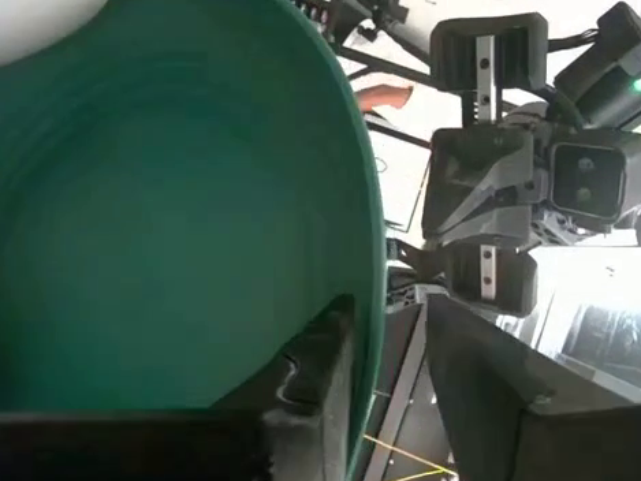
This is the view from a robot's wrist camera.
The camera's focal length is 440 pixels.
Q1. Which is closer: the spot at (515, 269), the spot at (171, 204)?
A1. the spot at (171, 204)

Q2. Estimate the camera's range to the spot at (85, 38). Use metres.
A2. about 0.174 m

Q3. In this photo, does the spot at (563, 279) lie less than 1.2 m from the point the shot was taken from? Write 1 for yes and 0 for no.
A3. 0

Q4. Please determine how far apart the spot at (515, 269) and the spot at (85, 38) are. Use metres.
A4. about 0.256 m

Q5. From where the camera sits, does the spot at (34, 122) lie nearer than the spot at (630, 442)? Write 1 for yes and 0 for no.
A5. 0

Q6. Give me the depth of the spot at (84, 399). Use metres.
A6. about 0.183 m

